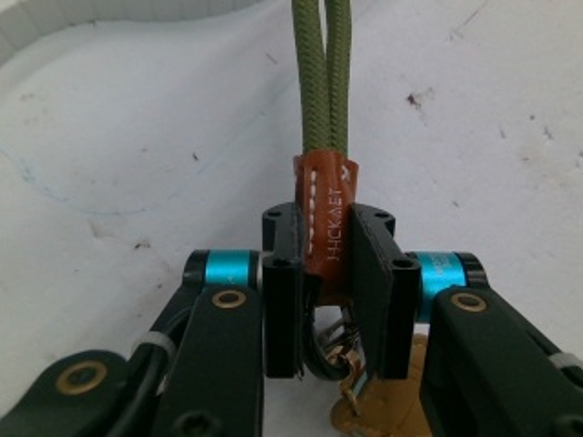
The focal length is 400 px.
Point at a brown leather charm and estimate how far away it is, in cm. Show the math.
Position in the image: (327, 172)
Opposite edges: (327, 150), (327, 304)
Apparent size = 304 - 150 = 154 px
Actual size ≈ 3.8 cm
Distance = focal length × actual size / apparent size = 400 × 3.8 / 154 = 9.9 cm
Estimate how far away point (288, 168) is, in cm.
14.1
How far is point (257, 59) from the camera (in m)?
0.150
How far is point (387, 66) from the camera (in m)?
0.157
